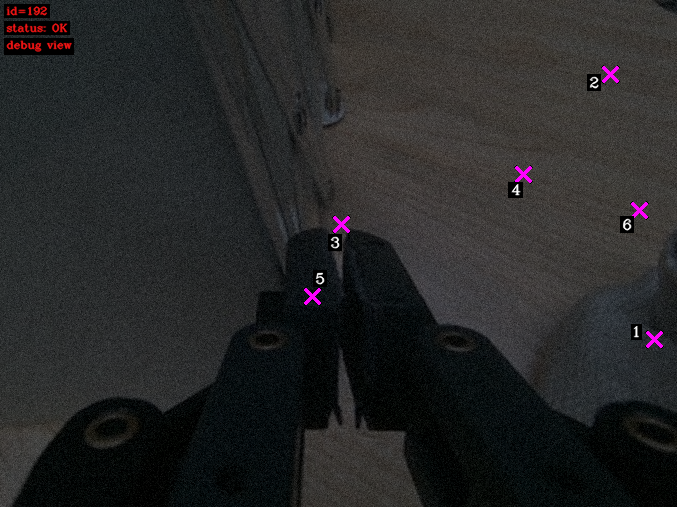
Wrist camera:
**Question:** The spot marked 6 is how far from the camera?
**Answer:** 19.6 cm

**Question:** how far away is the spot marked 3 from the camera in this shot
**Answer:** 20.4 cm

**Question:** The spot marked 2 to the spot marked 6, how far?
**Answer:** 8.7 cm

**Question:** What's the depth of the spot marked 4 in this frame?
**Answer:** 21.1 cm

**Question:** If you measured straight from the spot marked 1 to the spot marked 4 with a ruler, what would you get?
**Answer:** 9.1 cm

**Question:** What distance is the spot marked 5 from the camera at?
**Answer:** 8.2 cm

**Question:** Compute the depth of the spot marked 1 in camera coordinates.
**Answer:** 14.5 cm

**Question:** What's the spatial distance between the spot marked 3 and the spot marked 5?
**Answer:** 12.4 cm

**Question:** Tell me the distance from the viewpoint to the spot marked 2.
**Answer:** 24.2 cm

